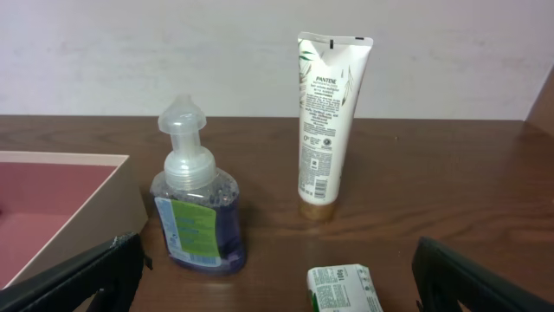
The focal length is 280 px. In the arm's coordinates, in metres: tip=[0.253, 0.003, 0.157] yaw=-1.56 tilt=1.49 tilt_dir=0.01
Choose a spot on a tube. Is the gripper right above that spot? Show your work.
Tube: pixel (331, 55)
Going straight down, the gripper lands: below the picture
Error right in the picture ≈ 0.053 m
Error up in the picture ≈ 0.207 m
Picture right, in the arm's axes = (cos(yaw), sin(yaw)) = (cos(-1.56), sin(-1.56)) = (0.011, -1.000)
Picture up, in the arm's axes = (-sin(yaw), cos(yaw)) = (1.000, 0.011)
Move = error right × picture right + error up × picture up = 0.053 × (0.011, -1.000) + 0.207 × (1.000, 0.011) = (0.208, -0.051) m
New position = tip + move = (0.253, 0.003) + (0.208, -0.051) = (0.461, -0.048) m
Distance to move = √(0.208² + (-0.051)²) = 0.214 m
Lined up (within 0.02 m)? 0.214 ≥ 0.02, so no
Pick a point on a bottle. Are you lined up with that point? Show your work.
Bottle: pixel (193, 190)
Going straight down, the gripper lands: below the picture
Error right in the picture ≈ -0.068 m
Error up in the picture ≈ 0.117 m
Picture right, in the arm's axes = (cos(yaw), sin(yaw)) = (cos(-1.56), sin(-1.56)) = (0.011, -1.000)
Picture up, in the arm's axes = (-sin(yaw), cos(yaw)) = (1.000, 0.011)
Move = error right × picture right + error up × picture up = -0.068 × (0.011, -1.000) + 0.117 × (1.000, 0.011) = (0.116, 0.069) m
New position = tip + move = (0.253, 0.003) + (0.116, 0.069) = (0.369, 0.072) m
Distance to move = √(0.116² + 0.069²) = 0.135 m
Lined up (within 0.02 m)? 0.135 ≥ 0.02, so no
